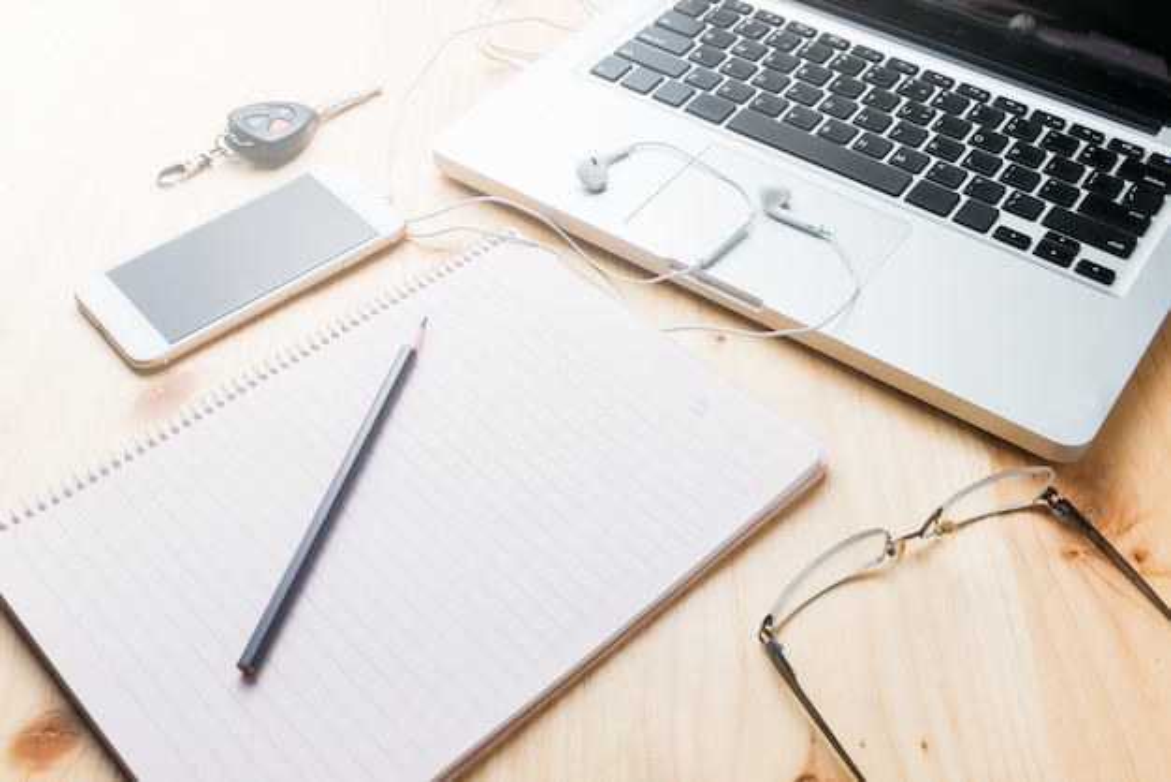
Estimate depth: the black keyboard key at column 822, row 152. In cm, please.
roughly 67 centimetres

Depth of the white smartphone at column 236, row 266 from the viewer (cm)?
roughly 64 centimetres

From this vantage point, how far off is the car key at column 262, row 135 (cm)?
roughly 70 centimetres

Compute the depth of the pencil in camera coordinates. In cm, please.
roughly 56 centimetres

